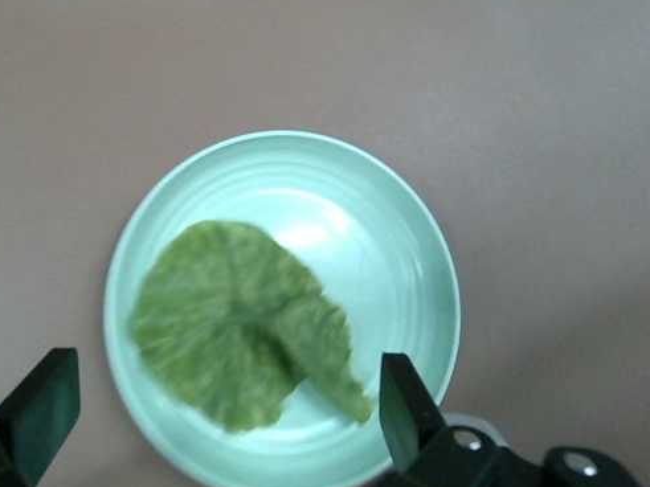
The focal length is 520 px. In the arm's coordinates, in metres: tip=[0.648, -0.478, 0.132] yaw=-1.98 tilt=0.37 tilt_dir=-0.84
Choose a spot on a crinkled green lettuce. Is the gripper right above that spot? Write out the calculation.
Crinkled green lettuce: pixel (233, 322)
Spot straight below the gripper: (208, 351)
Error right in the picture ≈ 0.013 m
Error up in the picture ≈ 0.015 m
Picture right, in the arm's axes = (cos(yaw), sin(yaw)) = (cos(-1.98), sin(-1.98)) = (-0.398, -0.917)
Picture up, in the arm's axes = (-sin(yaw), cos(yaw)) = (0.917, -0.398)
Move = error right × picture right + error up × picture up = 0.013 × (-0.398, -0.917) + 0.015 × (0.917, -0.398) = (0.009, -0.018) m
Goal = tip + move = (0.648, -0.478) + (0.009, -0.018) = (0.657, -0.496) m
Distance to move = √(0.009² + (-0.018)²) = 0.02012 m
Lined up (within 0.02 m)? 0.02012 ≥ 0.02, so no
